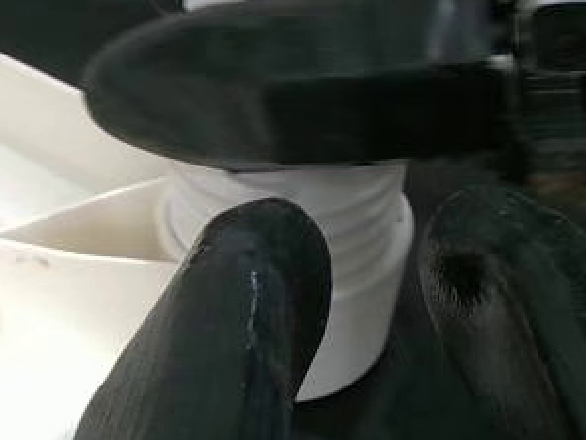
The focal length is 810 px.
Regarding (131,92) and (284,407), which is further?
(131,92)

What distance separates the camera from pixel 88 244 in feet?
0.524

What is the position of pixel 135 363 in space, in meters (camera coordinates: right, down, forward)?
(-0.013, 0.012, 0.070)

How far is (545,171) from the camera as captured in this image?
0.118 meters

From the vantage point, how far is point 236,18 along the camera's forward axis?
12.1cm

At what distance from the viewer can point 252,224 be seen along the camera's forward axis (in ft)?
0.293

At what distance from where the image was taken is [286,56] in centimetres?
11.5

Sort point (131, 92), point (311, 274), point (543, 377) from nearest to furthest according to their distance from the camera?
1. point (543, 377)
2. point (311, 274)
3. point (131, 92)

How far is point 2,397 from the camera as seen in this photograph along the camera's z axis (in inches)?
5.95

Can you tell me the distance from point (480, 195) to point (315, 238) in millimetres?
20

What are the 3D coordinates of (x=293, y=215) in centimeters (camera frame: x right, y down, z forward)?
(0.0, -0.1, 9.6)

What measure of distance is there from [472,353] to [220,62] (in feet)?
0.192

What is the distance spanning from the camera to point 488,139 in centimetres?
11.7

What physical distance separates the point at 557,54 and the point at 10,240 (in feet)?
0.333

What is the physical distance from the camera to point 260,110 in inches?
4.61

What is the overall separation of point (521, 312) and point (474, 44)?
51 mm

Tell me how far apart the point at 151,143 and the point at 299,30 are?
37 millimetres

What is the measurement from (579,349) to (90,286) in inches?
4.35

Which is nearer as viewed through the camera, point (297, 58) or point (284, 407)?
point (284, 407)

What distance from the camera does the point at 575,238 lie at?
0.078 metres

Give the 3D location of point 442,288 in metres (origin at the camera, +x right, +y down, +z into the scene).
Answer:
(0.017, 0.008, 0.093)

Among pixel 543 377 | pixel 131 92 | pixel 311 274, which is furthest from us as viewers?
pixel 131 92
